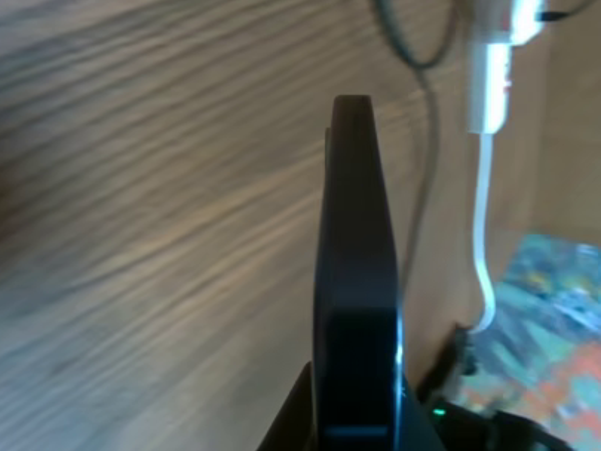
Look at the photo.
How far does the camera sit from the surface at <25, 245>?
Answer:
Roughly 7.4 inches.
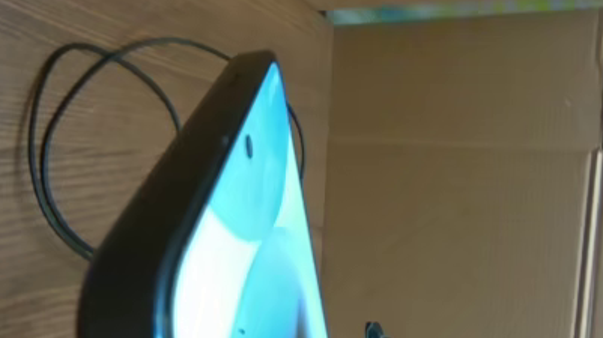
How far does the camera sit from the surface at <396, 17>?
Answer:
Roughly 35.8 inches.
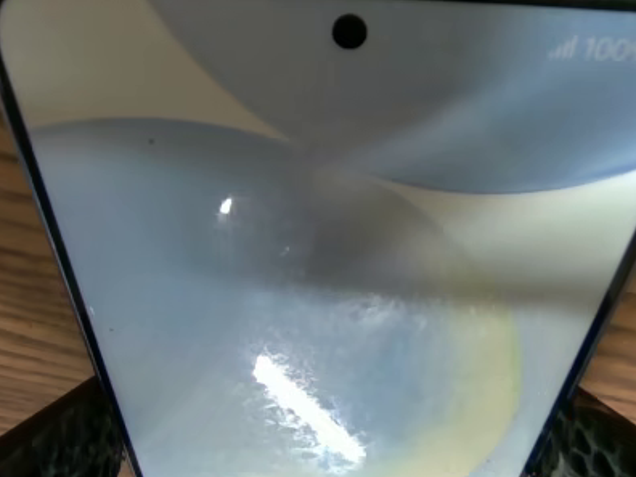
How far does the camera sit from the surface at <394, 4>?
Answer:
Roughly 2.0 inches.
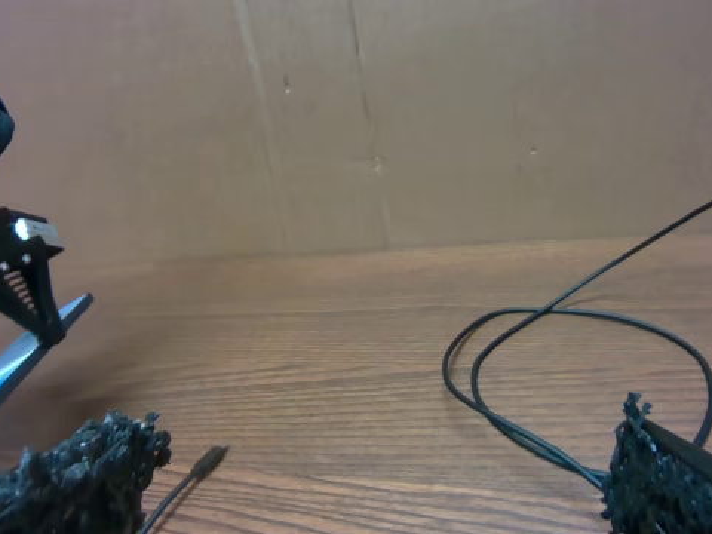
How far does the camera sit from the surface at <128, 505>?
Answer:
Roughly 3.5 inches.
